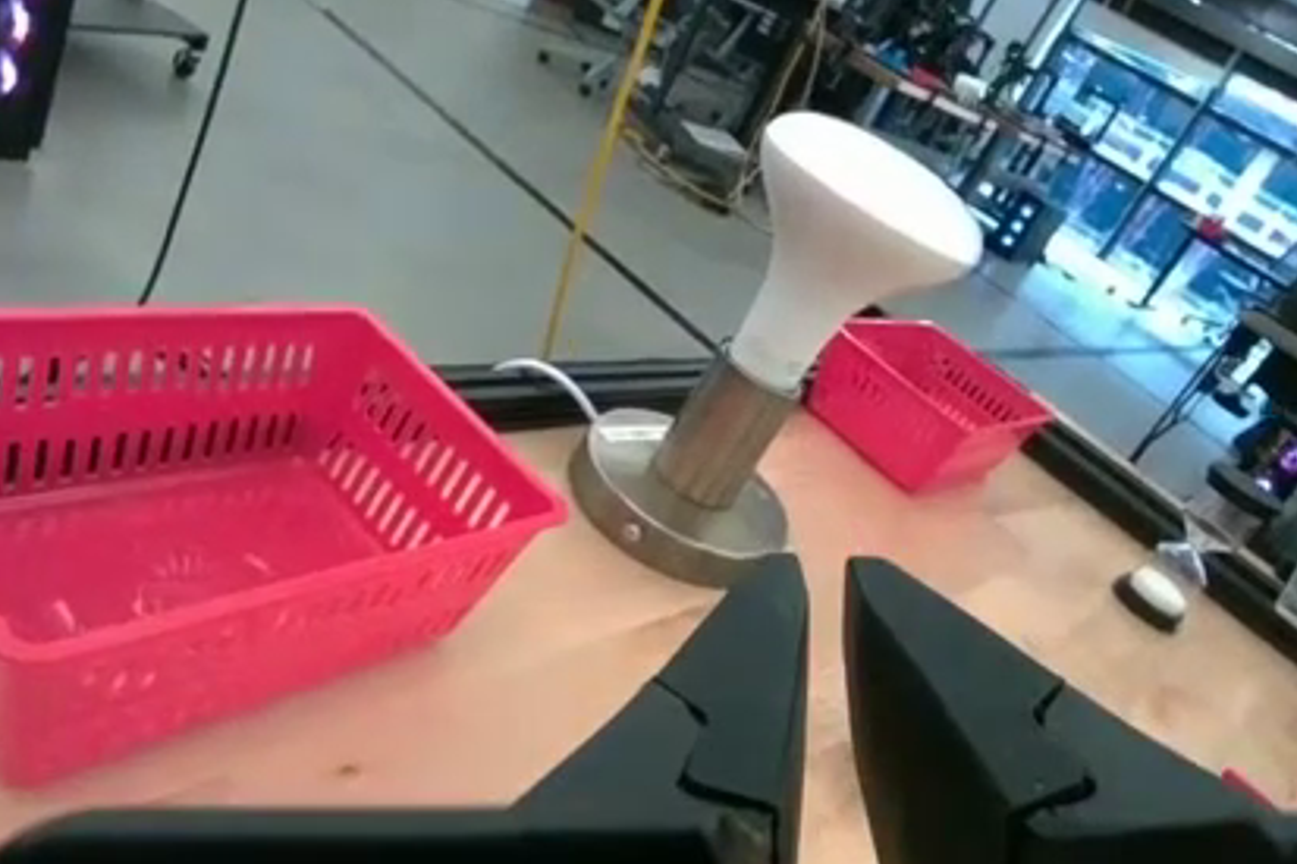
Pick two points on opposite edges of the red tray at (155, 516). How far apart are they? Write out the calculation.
Actual span ≈ 11.4 cm
Opposite edges: (134, 308), (273, 699)
Apparent span = sqrt((273 - 134)^2 + (699 - 308)^2) = 415 px
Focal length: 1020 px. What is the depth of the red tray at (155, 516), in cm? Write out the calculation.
Depth = focal length * actual span / apparent span = 1020 * 11.4 / 415 = 28.0 cm
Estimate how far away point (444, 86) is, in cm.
398.9
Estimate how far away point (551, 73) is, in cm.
501.3
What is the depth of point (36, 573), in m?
0.26
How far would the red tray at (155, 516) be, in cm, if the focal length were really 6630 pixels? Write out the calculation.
Depth = focal length * actual span / apparent span = 6630 * 11.4 / 415 = 182.1 cm
